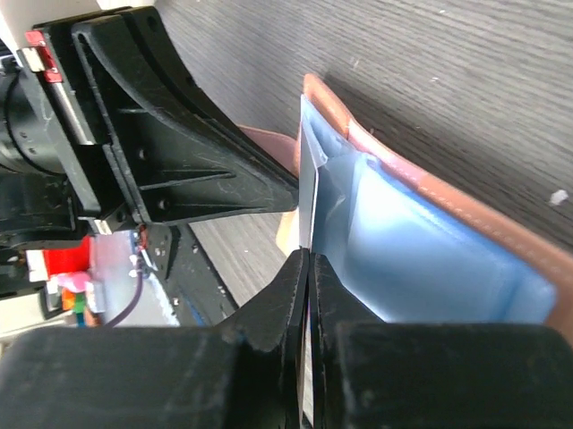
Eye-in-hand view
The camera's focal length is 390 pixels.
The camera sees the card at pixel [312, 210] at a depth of 16.5 cm.
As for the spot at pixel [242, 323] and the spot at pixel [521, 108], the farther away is the spot at pixel [521, 108].
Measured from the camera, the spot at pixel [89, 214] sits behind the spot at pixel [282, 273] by 8.5 cm.
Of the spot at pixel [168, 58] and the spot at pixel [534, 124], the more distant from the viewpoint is the spot at pixel [168, 58].
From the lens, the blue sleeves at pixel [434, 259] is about 11.6 cm away.
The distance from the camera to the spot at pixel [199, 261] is 35.3 cm.
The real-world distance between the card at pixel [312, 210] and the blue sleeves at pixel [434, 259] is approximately 6.2 cm.
